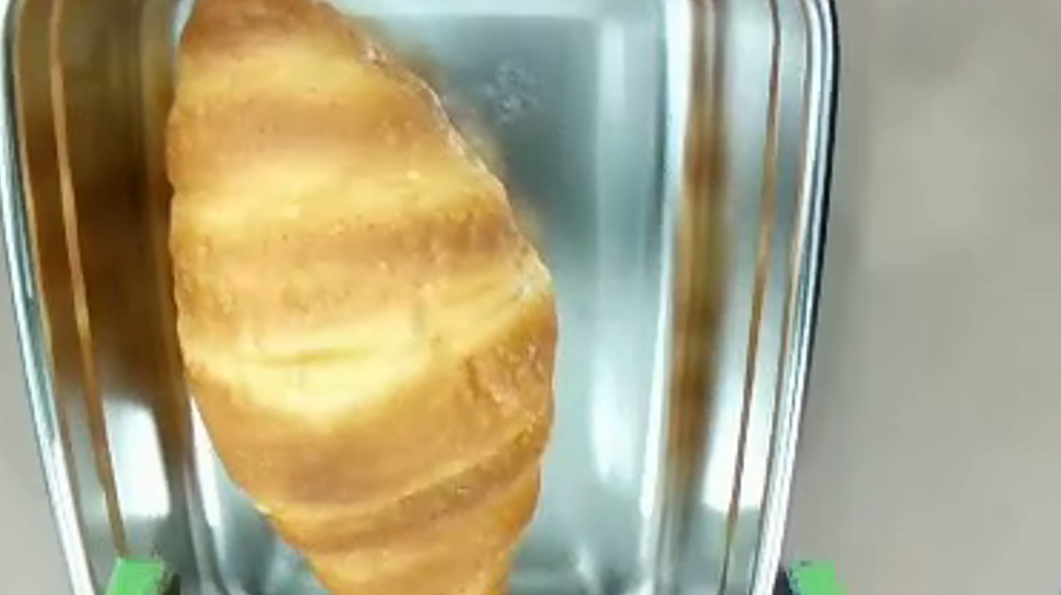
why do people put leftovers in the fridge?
the cold slows down the germs that make food go bad.
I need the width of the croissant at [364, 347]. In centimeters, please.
about 6.6cm
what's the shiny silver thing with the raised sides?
it's a metal container, like a tray or a food box.
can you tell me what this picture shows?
a golden-brown croissant sits in a shiny metal container on a pale grey surface, with two green gripper tips at the bottom edge.
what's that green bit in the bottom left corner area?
a gripper fingertip
